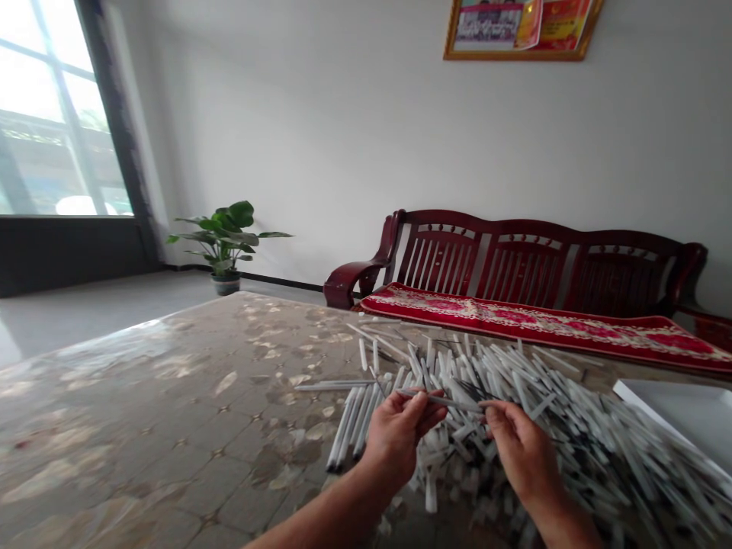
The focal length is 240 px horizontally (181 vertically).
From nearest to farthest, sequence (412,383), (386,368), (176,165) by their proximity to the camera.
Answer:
(412,383)
(386,368)
(176,165)

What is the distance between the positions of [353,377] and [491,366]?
29.3 cm

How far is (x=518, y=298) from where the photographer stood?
4.145ft

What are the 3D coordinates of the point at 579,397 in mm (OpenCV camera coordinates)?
(390, 305, 367)

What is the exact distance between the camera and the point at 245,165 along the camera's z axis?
189.3 centimetres

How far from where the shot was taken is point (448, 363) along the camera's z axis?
50.2 cm

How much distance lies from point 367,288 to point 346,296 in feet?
0.944

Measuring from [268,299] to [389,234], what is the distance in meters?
0.885

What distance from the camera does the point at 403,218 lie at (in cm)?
148.2

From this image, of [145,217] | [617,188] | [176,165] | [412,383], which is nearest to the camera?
[412,383]

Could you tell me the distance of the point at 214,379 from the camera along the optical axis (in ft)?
1.683

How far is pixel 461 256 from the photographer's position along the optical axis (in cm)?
135.5

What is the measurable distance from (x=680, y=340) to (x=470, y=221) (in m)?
1.310

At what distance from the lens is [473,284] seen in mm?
1331

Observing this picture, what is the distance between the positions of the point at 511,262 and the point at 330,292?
1.033 meters

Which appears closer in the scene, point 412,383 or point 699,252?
point 412,383

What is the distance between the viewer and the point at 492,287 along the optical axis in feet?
4.317

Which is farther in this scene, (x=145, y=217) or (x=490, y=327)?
(x=145, y=217)

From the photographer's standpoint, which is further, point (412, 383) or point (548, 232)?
point (548, 232)

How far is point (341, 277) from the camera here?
110.5 cm

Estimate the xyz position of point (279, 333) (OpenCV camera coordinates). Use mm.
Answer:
(-200, 193, 664)

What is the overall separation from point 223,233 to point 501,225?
1655 millimetres

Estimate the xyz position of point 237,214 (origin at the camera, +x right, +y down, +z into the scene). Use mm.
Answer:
(-803, -528, 1816)
